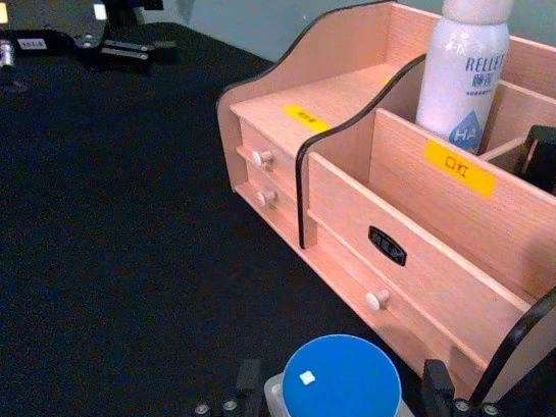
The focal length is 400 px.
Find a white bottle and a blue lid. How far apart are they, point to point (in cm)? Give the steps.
White bottle: pixel (467, 72), depth ≈ 22.1 cm
Blue lid: pixel (343, 393), depth ≈ 17.0 cm
Difference across the image ≈ 17.4 cm
Depth difference = 22.1 - 17.0 = 5.1 cm
Total distance = sqrt(difference across the image^2 + depth difference^2) = sqrt(17.4^2 + 5.1^2) = 18.1 cm
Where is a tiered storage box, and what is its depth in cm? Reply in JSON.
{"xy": [481, 255], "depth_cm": 24.7}
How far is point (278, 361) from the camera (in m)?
0.25
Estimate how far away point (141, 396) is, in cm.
23.5
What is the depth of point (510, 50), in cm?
29.2
